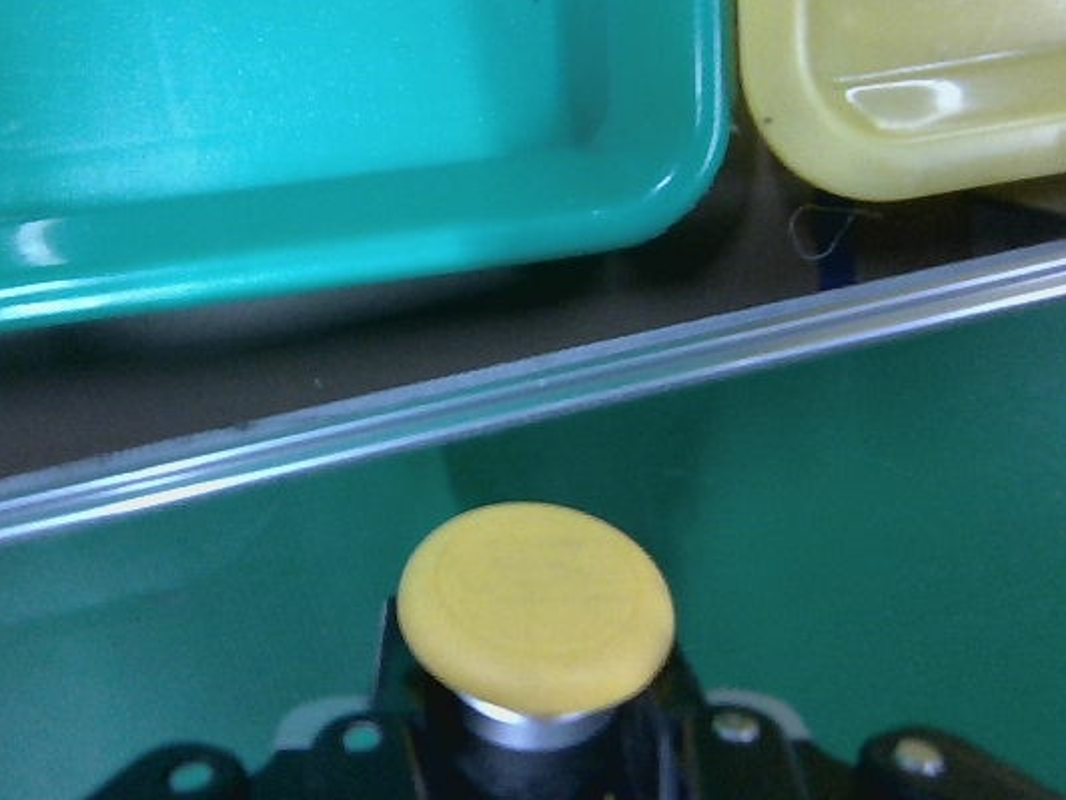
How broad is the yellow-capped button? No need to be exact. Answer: 4 centimetres
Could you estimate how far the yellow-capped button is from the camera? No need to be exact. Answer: 13 centimetres
